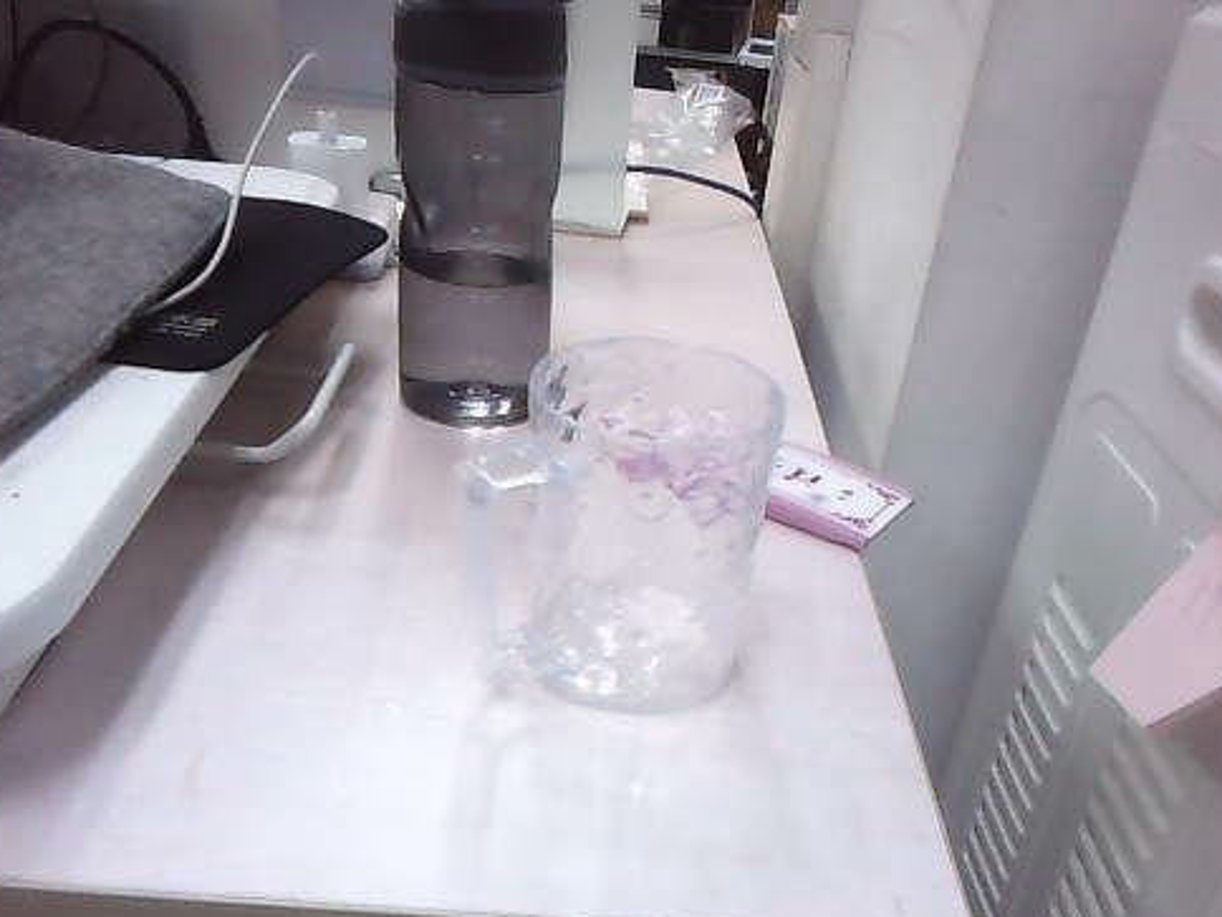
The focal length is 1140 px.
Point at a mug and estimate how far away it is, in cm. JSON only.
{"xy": [647, 519], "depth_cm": 34.5}
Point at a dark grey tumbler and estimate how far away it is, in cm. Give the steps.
Pixel: (478, 190)
Edges: (400, 172), (555, 188)
Apparent span = sqrt((555 - 400)^2 + (188 - 172)^2) = 156 px
Actual span: about 6.8 cm
Depth = focal length * actual span / apparent span = 1140 * 6.8 / 156 = 49.7 cm
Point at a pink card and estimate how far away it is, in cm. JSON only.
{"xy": [839, 498], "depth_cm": 48.6}
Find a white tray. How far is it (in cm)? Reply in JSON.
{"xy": [74, 501], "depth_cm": 34.4}
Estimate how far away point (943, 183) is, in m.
0.512
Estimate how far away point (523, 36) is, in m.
0.460
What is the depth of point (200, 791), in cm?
33.1
